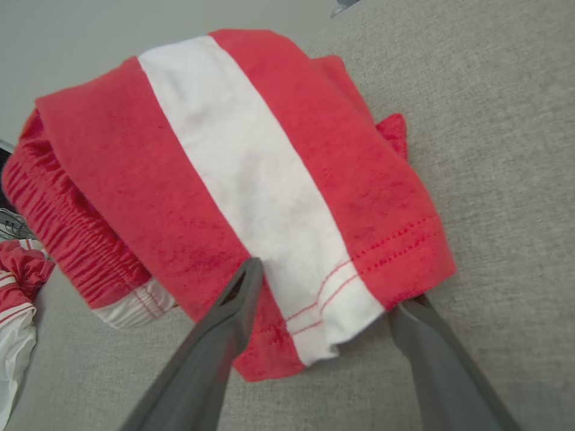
Seen from the camera, pixel (468, 126) lies at a depth of 0.113 m.
Seen from the camera, pixel (416, 45) lies at a depth of 0.158 m.
Seen from the camera, pixel (554, 407) lies at a depth of 0.062 m.
Seen from the camera, pixel (564, 367) lies at a depth of 0.064 m.
